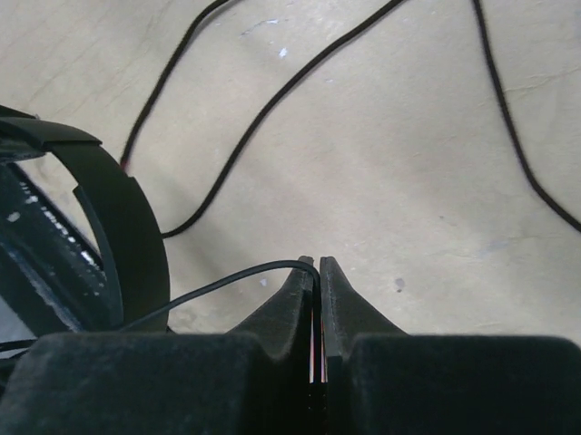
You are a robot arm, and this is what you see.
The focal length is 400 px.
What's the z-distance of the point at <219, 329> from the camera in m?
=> 0.327 metres
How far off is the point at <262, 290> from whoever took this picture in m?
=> 0.306 metres
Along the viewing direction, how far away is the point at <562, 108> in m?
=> 0.216 metres
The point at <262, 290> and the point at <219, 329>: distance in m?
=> 0.055 metres
